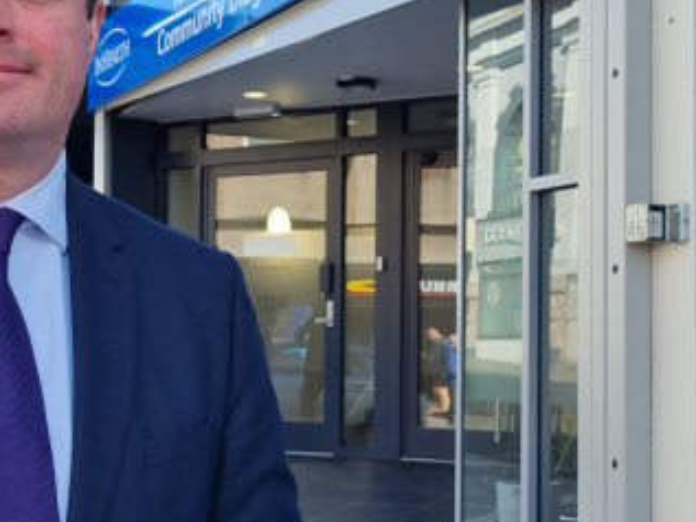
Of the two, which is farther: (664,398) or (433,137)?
(433,137)

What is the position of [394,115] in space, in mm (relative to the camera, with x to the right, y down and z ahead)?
(362, -1171, 9434)

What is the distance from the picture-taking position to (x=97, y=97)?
10.4 m

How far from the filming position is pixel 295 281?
1012cm

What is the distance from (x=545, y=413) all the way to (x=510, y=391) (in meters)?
0.42

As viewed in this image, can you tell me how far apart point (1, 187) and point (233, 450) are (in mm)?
417

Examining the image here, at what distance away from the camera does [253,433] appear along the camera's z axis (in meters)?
1.43

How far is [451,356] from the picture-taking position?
9079mm

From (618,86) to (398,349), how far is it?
215 inches

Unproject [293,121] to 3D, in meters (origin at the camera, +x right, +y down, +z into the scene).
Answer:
(-0.48, -1.20, 10.09)

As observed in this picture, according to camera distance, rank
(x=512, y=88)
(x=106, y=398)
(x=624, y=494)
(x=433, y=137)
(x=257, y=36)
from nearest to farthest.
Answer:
(x=106, y=398) → (x=624, y=494) → (x=512, y=88) → (x=257, y=36) → (x=433, y=137)

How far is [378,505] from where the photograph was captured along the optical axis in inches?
307

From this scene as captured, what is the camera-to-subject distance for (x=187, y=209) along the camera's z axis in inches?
429

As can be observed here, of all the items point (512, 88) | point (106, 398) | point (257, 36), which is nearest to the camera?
point (106, 398)

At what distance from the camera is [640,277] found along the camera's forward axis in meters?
4.09

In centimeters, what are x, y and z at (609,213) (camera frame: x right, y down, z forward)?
(90, -16, 414)

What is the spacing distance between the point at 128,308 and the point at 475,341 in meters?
4.23

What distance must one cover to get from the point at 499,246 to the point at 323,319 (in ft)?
15.4

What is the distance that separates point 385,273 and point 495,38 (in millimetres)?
4265

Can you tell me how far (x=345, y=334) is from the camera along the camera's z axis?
9.76m

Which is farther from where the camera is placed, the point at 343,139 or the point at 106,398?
the point at 343,139

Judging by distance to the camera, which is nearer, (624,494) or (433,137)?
(624,494)

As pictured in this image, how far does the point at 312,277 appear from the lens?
32.9 feet
